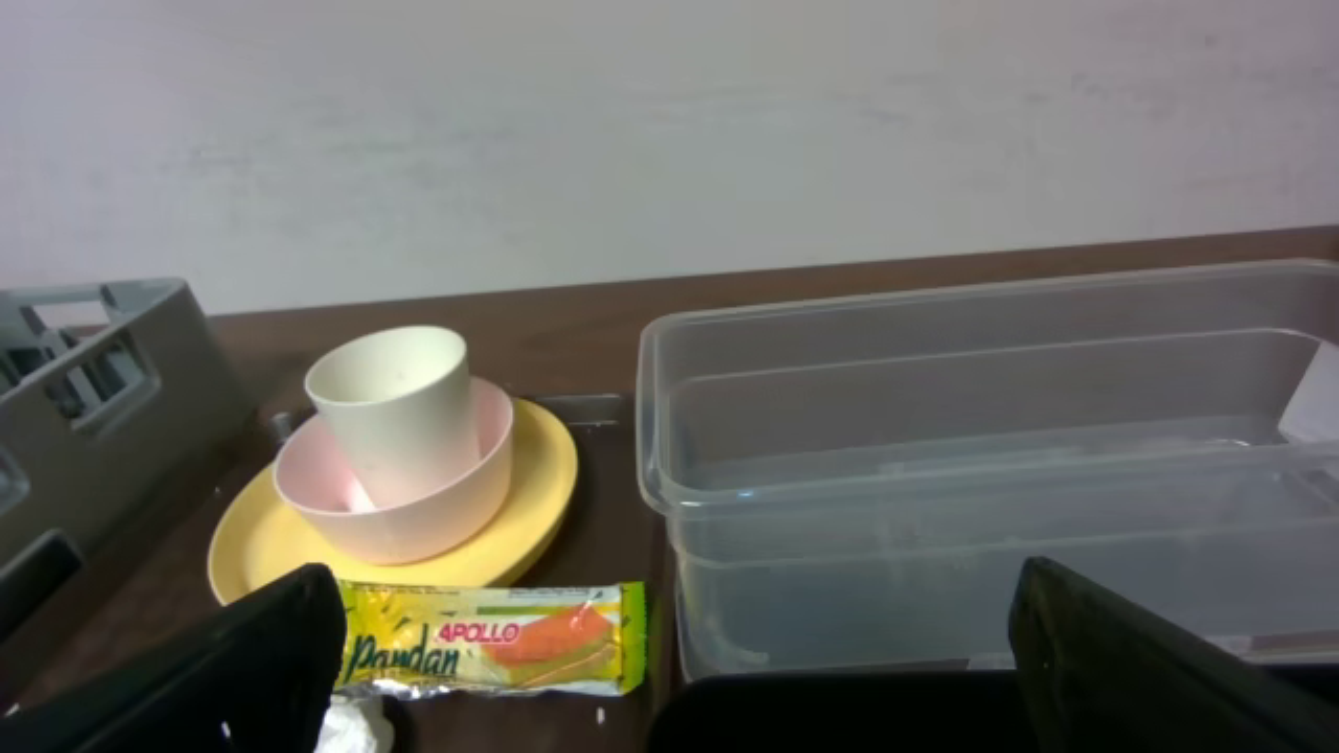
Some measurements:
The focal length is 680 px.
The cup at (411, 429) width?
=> Maybe 2.5 inches.
